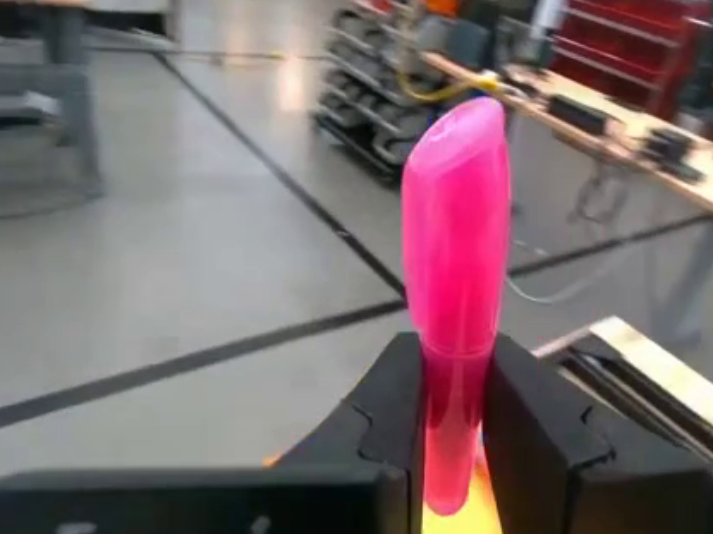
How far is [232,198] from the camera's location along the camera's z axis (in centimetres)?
284.8

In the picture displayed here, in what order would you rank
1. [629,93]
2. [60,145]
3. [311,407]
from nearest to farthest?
[311,407]
[60,145]
[629,93]

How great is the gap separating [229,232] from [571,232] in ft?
6.08

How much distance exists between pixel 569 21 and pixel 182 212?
403.6 centimetres

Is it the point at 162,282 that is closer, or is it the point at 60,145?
the point at 162,282

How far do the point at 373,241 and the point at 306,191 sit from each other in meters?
0.56

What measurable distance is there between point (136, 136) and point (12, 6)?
3.192ft

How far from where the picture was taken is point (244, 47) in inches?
201.05

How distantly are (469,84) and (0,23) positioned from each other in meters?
1.97

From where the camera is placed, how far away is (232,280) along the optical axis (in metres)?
2.26

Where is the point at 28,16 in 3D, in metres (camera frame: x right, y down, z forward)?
(-1.344, -1.034, 2.395)

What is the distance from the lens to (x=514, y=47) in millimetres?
2646

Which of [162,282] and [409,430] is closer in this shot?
[409,430]

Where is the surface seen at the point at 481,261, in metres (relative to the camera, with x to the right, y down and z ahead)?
(0.019, -0.001, 0.082)

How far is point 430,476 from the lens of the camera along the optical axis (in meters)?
0.11

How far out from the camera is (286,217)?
2766 millimetres

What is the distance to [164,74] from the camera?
4.25 m

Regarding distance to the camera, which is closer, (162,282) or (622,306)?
(162,282)

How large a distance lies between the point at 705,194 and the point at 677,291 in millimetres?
606

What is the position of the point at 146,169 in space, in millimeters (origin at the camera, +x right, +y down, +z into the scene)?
(-1063, -501, 2939)

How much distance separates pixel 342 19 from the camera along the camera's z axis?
3419 millimetres

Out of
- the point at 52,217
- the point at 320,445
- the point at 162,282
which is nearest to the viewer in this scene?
the point at 320,445

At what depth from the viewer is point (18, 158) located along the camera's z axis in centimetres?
269.0
